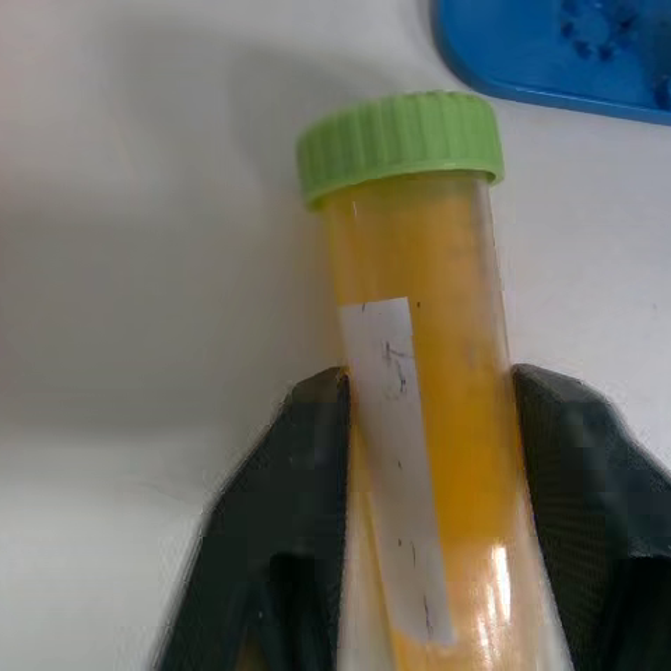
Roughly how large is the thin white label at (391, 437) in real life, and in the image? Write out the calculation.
Physical size: about 6.2 cm
Endpoints: (373, 303), (419, 641)
Size in the image = sqrt((419 - 373)^2 + (641 - 303)^2) = 341 px
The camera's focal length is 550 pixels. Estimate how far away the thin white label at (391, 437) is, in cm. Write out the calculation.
Depth = focal length * physical size / size in the image = 550 * 6.2 / 341 = 10.0 cm
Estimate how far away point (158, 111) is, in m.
0.100
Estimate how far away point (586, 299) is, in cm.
11.8
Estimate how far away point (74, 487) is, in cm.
9.9
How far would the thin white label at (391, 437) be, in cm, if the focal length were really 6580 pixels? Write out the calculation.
Depth = focal length * physical size / size in the image = 6580 * 6.2 / 341 = 119.6 cm
